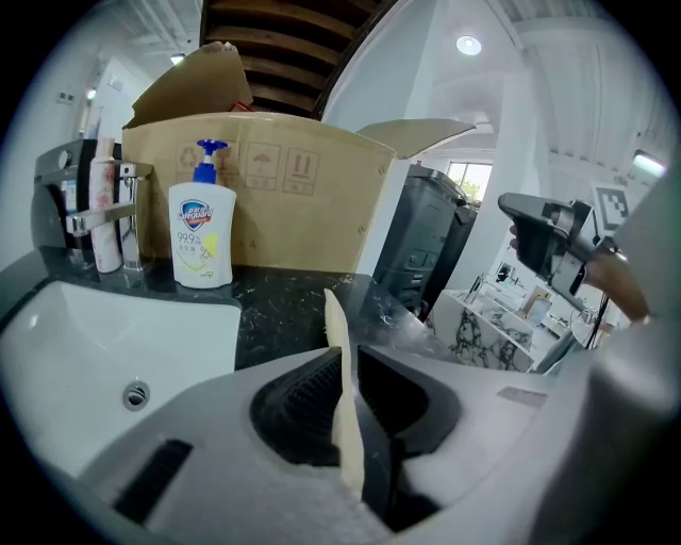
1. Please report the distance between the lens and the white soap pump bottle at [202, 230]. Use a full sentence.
The white soap pump bottle at [202, 230] has a depth from the camera of 16 cm.
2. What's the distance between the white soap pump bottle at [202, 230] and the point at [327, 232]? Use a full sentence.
The real-world distance between the white soap pump bottle at [202, 230] and the point at [327, 232] is approximately 21 cm.
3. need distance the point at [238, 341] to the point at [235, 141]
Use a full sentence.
The point at [238, 341] and the point at [235, 141] are 26 cm apart.
